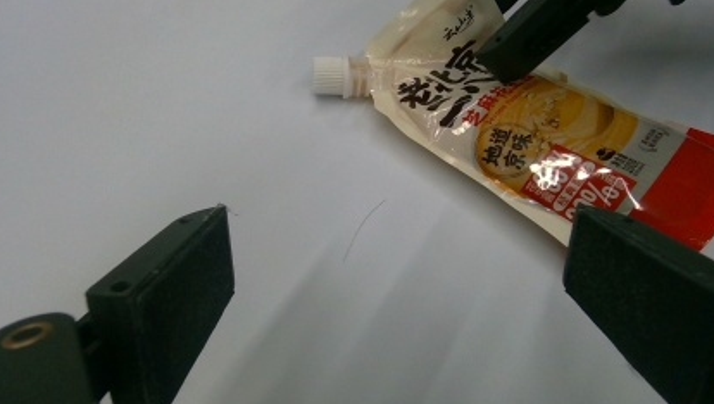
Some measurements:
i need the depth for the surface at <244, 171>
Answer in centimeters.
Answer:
Estimated at 16.0 centimeters.
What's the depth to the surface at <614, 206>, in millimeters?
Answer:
The camera is 128 millimeters from the surface at <614, 206>.
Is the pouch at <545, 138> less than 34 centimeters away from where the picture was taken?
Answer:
yep
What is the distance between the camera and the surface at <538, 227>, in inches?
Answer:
Around 5.7 inches.
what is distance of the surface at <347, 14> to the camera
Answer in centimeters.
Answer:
It's about 22.3 centimeters away.
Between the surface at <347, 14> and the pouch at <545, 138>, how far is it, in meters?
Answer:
About 0.142 meters.
